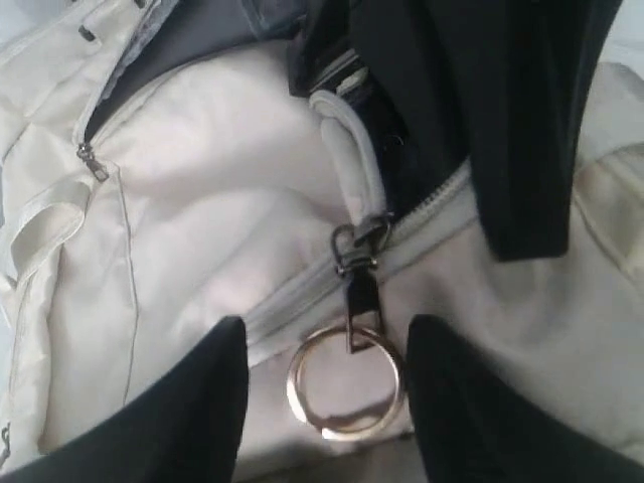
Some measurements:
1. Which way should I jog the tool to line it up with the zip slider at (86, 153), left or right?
For the zip slider at (86, 153), it's left.
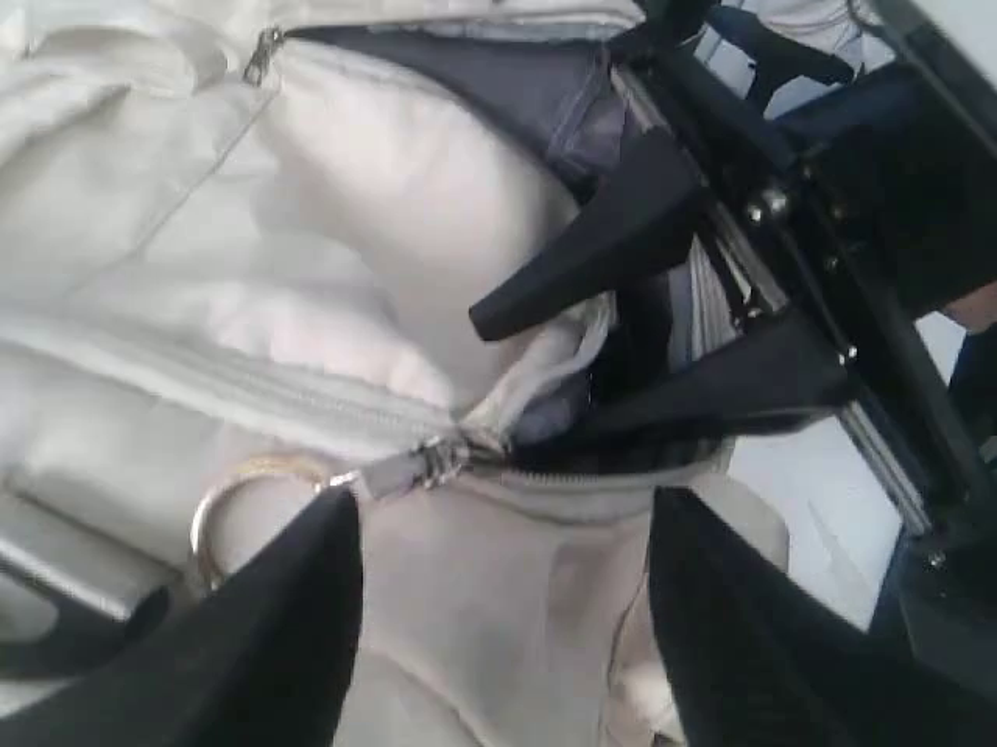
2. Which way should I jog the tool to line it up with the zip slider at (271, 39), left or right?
For the zip slider at (271, 39), it's left.
